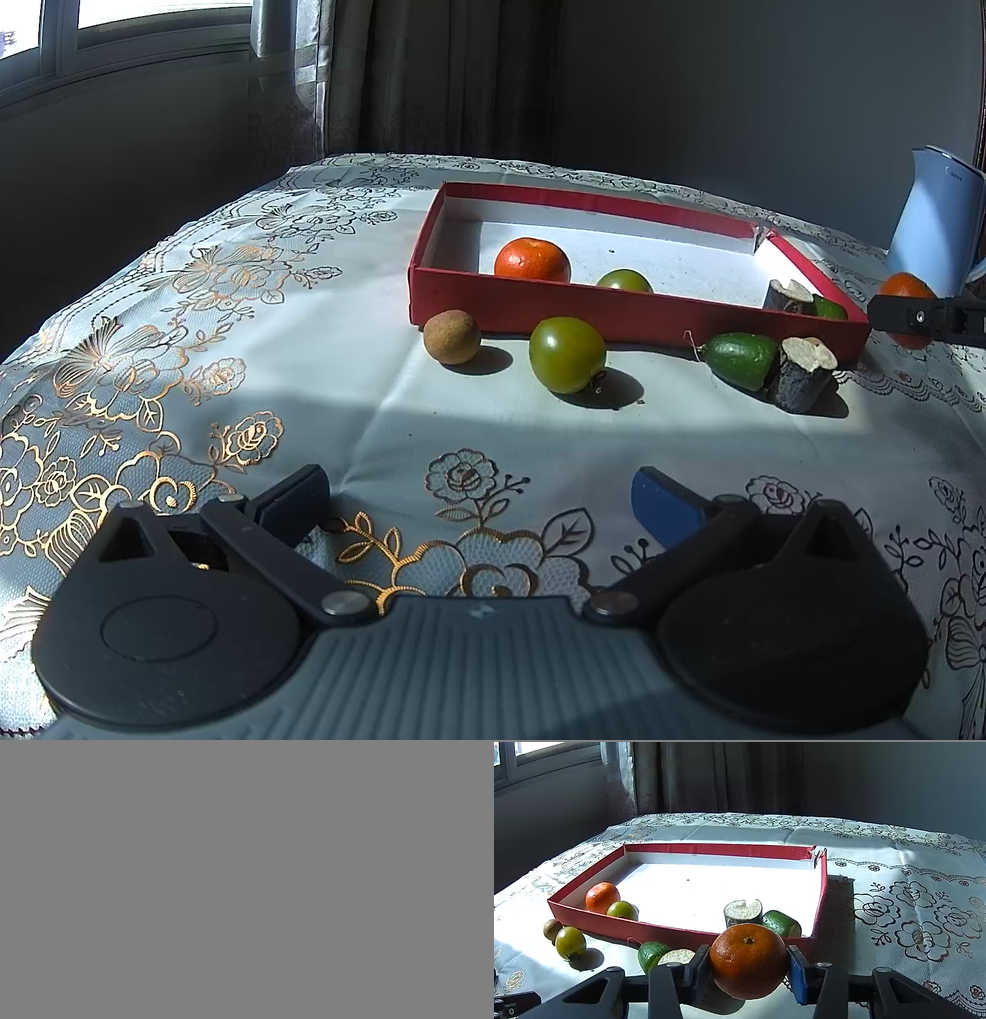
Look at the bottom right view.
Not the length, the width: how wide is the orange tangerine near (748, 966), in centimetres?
I'd estimate 3.4 centimetres.
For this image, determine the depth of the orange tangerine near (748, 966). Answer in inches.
Roughly 4.5 inches from the viewpoint.
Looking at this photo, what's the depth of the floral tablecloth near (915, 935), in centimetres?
It's 24.0 centimetres away.
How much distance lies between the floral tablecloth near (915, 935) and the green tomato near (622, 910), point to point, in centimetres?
My estimate is 30.1 centimetres.
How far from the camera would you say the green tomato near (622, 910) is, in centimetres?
25.7 centimetres.
